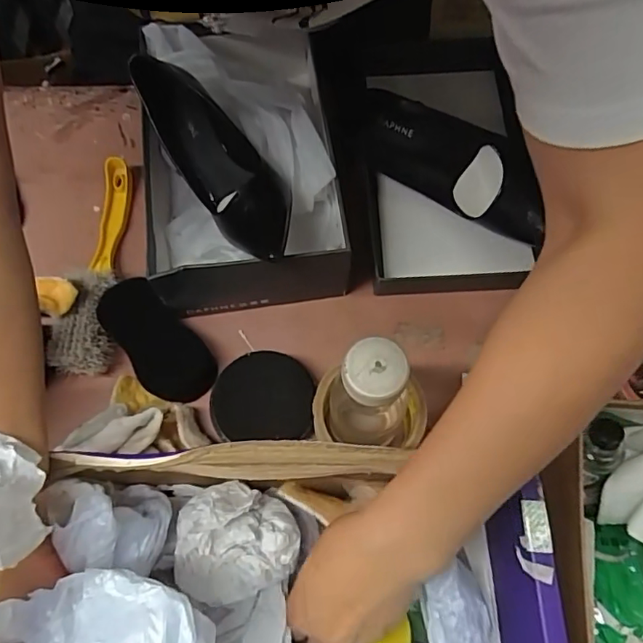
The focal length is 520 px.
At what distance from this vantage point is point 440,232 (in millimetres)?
559

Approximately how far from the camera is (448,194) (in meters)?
0.534

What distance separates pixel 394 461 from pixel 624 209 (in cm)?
18.8

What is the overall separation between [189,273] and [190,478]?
17.2 centimetres

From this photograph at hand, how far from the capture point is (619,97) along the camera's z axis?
22.0 cm

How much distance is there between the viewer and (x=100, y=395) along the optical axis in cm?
50.0

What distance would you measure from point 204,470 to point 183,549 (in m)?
0.053

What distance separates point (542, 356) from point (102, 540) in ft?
0.833

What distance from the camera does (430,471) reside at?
0.284 metres

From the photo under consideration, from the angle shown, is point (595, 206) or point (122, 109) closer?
point (595, 206)

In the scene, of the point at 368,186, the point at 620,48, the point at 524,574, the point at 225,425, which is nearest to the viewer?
the point at 620,48

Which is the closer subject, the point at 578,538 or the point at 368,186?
the point at 578,538

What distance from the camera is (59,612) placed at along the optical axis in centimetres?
24.6

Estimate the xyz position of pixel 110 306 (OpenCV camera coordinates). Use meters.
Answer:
(-0.199, -0.014, 0.490)

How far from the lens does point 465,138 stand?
1.694ft

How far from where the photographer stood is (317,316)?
52.0 cm

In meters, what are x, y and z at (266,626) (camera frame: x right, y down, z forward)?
(-0.036, 0.202, 0.345)

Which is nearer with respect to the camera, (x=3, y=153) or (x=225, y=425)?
(x=3, y=153)

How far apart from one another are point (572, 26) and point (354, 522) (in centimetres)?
27.1

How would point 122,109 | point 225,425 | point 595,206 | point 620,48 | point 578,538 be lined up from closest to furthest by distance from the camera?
point 620,48
point 595,206
point 578,538
point 225,425
point 122,109

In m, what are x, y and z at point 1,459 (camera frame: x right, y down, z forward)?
(-0.167, 0.072, 0.272)

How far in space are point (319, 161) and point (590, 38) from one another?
28.2 cm

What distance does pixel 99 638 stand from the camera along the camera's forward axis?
24.0cm
